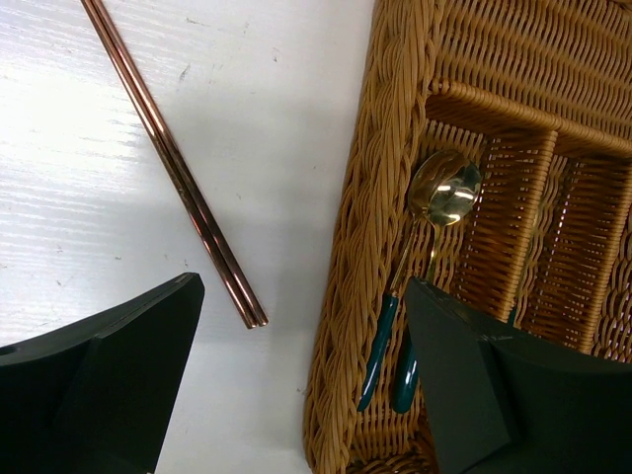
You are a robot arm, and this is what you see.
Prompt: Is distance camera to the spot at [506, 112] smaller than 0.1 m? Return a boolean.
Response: false

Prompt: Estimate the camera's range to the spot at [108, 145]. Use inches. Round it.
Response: About 8 in from the camera.

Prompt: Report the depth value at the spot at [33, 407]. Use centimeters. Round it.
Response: 6 cm.

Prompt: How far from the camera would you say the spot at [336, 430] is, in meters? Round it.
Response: It's roughly 0.21 m from the lens.

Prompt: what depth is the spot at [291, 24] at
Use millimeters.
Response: Somewhere near 213 mm.

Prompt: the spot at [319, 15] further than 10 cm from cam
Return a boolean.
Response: true

